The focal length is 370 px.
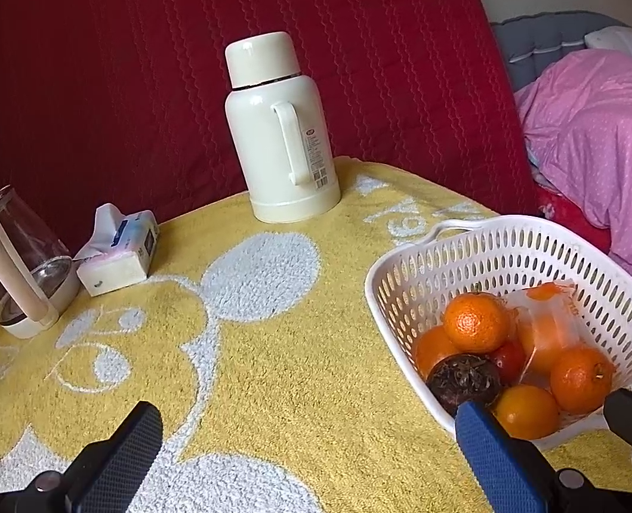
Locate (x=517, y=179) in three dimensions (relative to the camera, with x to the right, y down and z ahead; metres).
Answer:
(0.678, -0.277, 1.093)

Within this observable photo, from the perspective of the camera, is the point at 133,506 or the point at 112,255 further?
the point at 112,255

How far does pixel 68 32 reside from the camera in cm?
71.3

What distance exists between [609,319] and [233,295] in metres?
0.325

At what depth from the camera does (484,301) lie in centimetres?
19.0

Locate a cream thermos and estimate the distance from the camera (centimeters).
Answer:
(280, 129), 41.0 centimeters

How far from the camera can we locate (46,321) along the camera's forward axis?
0.376 metres

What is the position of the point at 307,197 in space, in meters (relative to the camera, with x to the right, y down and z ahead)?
(-0.011, -0.076, 0.464)

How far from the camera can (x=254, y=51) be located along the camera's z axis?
384 mm

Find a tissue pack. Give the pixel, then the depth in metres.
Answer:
(122,251), 0.408 metres

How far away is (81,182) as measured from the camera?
2.745ft

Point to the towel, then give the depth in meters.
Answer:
[253,382], 0.260 meters

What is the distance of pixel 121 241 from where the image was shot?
1.403 feet

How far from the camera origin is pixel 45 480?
0.055 m

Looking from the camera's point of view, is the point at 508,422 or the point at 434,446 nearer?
the point at 508,422

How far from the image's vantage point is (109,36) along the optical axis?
75.3cm

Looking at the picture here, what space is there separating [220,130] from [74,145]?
411 millimetres

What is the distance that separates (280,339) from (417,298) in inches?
4.56

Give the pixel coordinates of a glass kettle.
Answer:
[14, 269]

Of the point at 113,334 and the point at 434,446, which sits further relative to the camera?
the point at 113,334
